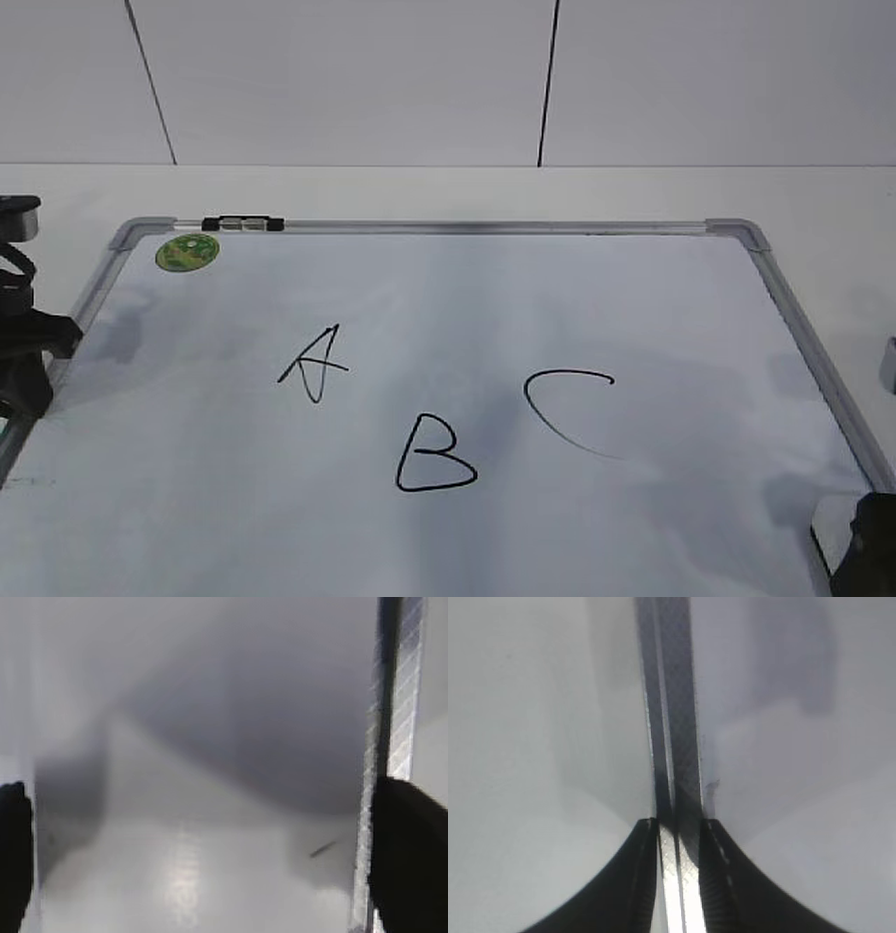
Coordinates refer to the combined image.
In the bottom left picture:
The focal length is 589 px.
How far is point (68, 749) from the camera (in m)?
0.111
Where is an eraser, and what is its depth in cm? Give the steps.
Position in the image: (209, 703)
Endpoints: (36, 754), (367, 760)
Size in pixels = √((367 - 36)² + (760 - 754)²) = 331 px
Physical size ≈ 6.1 cm
Distance = focal length · physical size / size in pixels = 589 · 6.1 / 331 = 10.9 cm
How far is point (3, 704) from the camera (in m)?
0.146
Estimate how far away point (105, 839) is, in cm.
11.4
